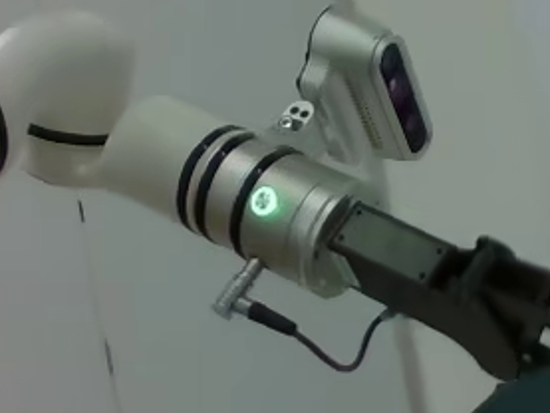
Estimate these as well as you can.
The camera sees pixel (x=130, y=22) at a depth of 146 cm.
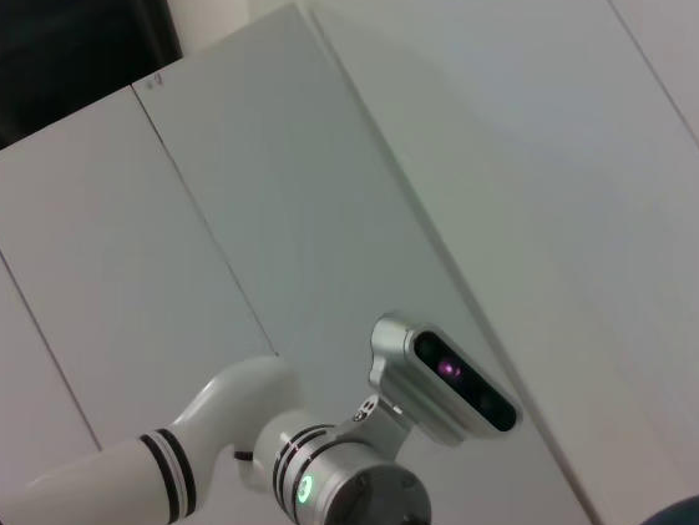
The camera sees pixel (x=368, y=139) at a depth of 138 cm.
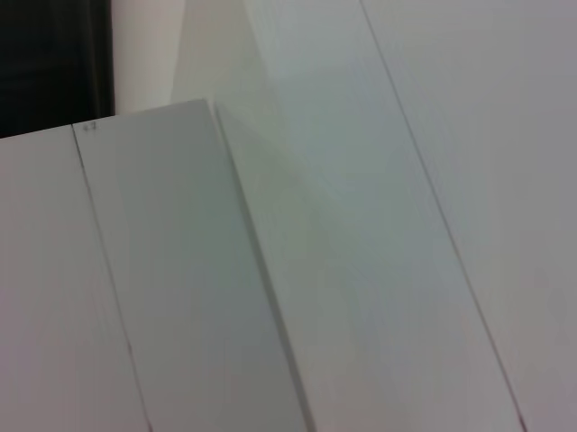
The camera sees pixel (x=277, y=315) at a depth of 134 cm.
